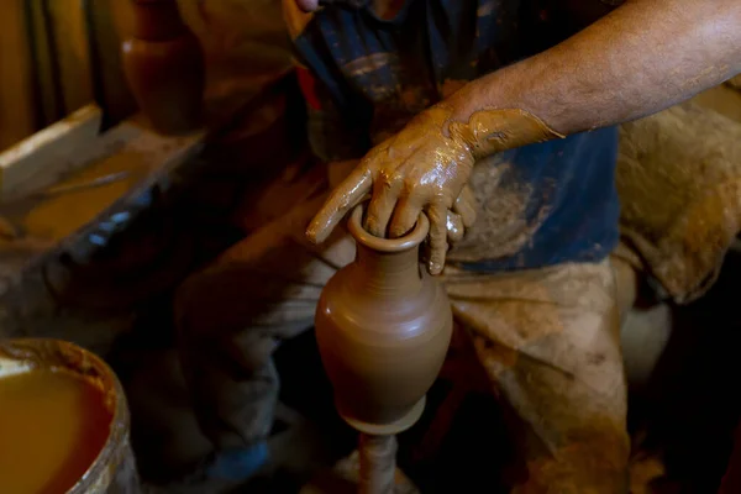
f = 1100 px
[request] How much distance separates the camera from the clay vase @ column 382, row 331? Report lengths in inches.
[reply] about 42.7 in
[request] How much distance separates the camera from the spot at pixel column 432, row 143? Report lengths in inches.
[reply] about 42.4 in
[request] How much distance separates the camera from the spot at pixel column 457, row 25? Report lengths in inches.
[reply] about 48.1 in
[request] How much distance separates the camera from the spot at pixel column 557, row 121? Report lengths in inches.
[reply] about 42.4 in
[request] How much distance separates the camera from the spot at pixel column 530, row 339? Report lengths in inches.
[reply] about 50.4 in
